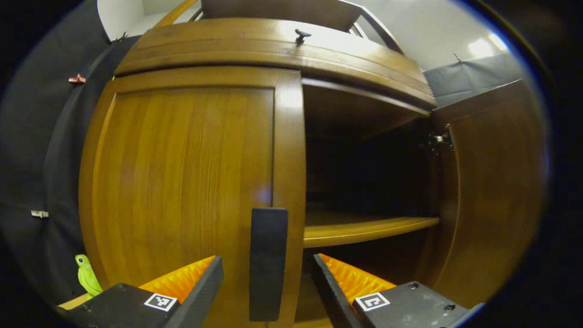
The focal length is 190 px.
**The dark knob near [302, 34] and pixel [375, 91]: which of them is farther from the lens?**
pixel [375, 91]

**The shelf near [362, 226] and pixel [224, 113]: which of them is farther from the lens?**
the shelf near [362, 226]

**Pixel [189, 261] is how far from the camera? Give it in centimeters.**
15.3 centimeters

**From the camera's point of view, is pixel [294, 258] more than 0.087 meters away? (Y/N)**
Y

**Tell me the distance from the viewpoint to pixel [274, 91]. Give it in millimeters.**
203 millimeters

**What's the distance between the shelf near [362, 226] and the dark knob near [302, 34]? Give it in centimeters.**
32.9 centimeters

